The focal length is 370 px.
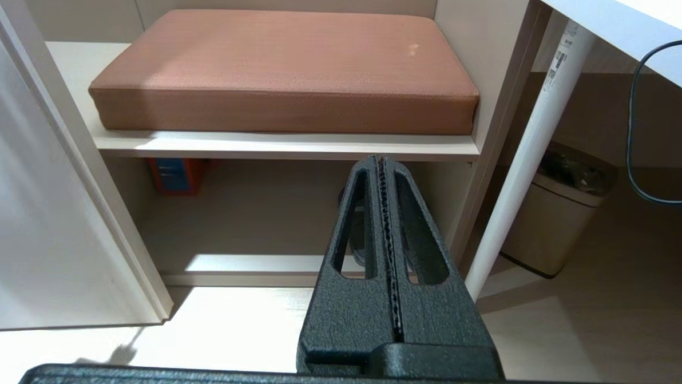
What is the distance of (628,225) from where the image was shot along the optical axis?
3.465 ft

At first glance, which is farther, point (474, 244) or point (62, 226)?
point (474, 244)

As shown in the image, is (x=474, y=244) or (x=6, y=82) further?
(x=474, y=244)

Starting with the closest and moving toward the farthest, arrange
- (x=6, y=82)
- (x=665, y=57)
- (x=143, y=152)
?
(x=665, y=57)
(x=6, y=82)
(x=143, y=152)

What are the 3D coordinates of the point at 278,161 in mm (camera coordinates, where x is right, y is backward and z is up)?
(-193, -1138, 94)

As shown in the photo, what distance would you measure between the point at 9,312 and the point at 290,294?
0.578 metres

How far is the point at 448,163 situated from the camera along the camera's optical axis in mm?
806

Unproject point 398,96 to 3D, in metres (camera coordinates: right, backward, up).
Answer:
(0.097, -0.628, 0.163)

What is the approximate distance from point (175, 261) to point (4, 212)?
354 millimetres

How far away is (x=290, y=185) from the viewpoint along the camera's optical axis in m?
1.072

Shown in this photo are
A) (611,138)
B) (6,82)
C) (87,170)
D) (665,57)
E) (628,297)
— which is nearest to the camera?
(665,57)

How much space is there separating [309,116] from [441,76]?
247 millimetres

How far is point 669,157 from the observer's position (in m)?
1.263

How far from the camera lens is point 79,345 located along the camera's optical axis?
78.6 cm

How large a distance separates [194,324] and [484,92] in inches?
29.94

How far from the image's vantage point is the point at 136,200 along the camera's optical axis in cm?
92.0

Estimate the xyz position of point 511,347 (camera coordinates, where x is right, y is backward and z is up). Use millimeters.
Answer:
(371, -805, -337)

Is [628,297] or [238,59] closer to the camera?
[238,59]

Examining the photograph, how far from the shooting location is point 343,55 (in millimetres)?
715

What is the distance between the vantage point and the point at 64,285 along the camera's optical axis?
71.7cm

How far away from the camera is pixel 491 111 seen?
593 millimetres

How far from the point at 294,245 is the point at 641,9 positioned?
2.562ft

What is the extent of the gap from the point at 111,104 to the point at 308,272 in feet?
1.727
